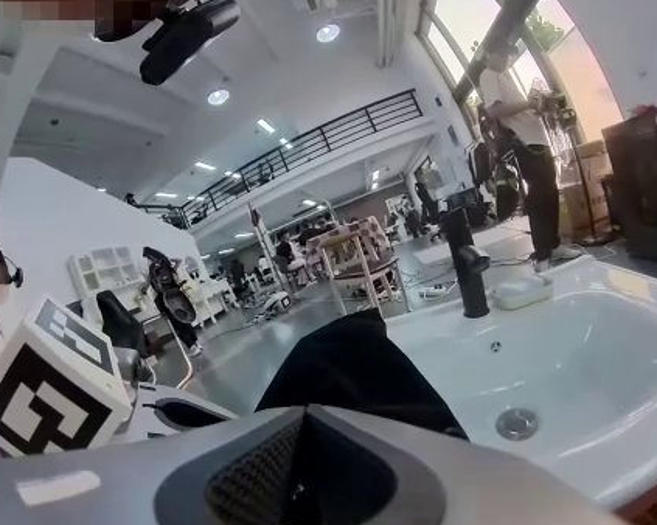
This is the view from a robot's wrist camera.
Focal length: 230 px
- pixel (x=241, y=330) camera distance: 2.911 m.
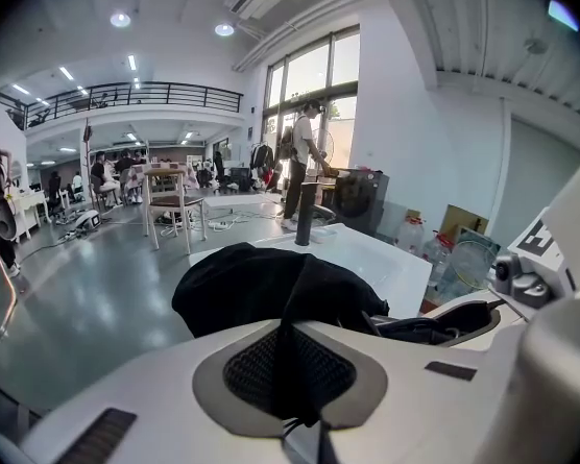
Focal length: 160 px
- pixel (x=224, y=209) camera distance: 2.581 m.
